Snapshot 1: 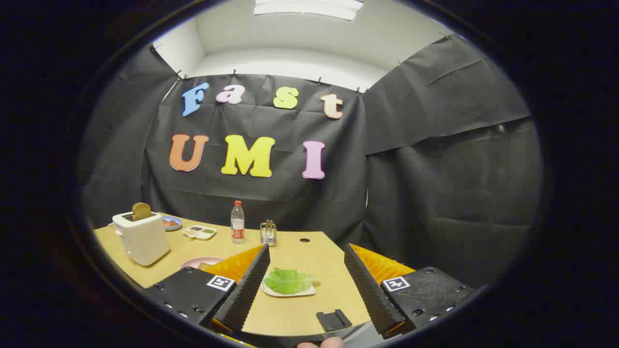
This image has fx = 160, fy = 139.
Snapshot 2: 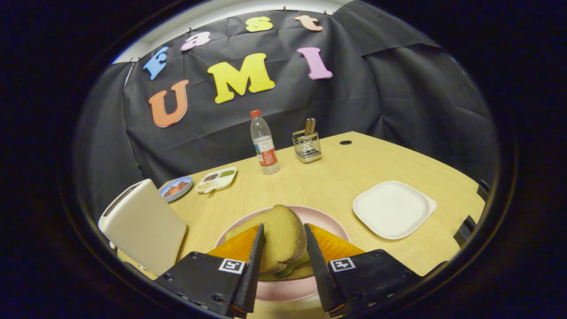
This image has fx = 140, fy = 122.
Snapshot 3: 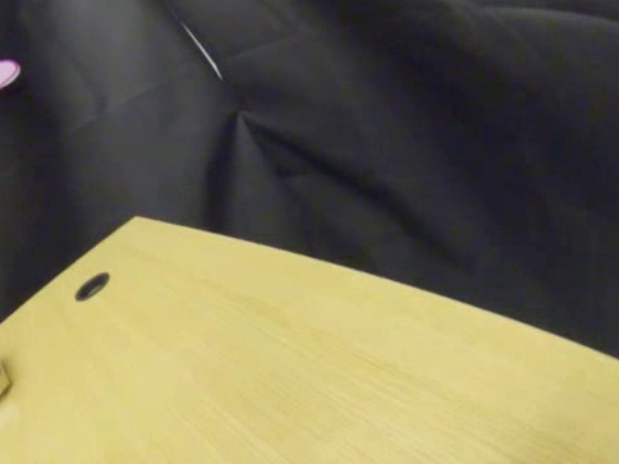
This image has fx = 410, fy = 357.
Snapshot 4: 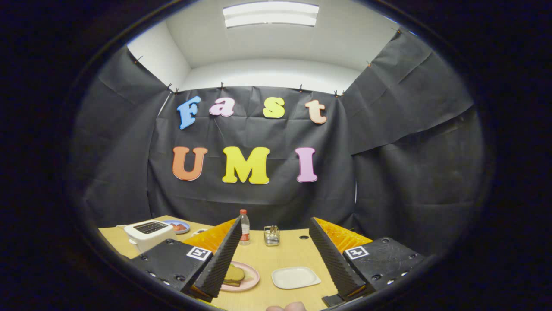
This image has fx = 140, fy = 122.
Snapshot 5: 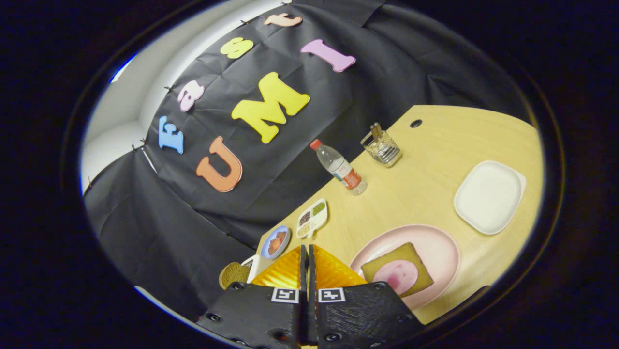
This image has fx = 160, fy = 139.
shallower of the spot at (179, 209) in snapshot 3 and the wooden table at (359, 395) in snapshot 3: the wooden table at (359, 395) in snapshot 3
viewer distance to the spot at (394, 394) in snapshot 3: 8.0 inches
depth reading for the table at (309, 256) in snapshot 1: 21.8 inches
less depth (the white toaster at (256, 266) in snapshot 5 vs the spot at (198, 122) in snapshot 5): the white toaster at (256, 266) in snapshot 5
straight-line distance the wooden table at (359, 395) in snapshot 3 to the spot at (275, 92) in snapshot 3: 28.5 inches
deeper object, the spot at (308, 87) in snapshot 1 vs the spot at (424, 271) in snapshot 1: the spot at (308, 87) in snapshot 1
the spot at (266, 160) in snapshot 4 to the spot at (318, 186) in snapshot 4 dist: 18.9 inches
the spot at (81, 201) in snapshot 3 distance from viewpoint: 28.9 inches
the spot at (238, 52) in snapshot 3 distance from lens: 30.1 inches
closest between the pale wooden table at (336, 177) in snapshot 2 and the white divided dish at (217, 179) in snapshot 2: the pale wooden table
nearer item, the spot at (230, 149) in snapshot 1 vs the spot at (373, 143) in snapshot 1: the spot at (230, 149) in snapshot 1
